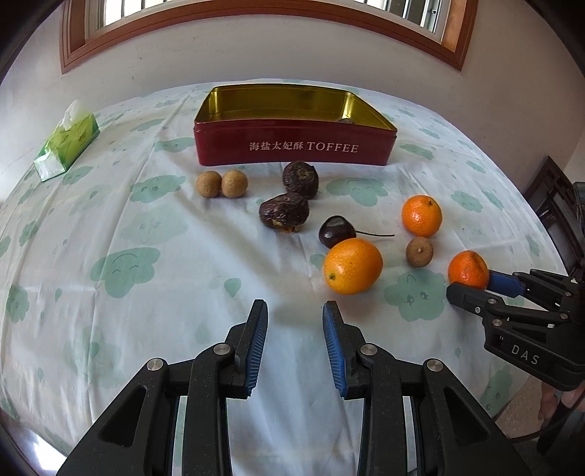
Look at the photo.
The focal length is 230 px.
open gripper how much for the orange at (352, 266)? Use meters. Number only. 0.039
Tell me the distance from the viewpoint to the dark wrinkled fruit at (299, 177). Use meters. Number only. 0.192
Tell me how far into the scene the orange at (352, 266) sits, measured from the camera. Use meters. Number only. 0.130
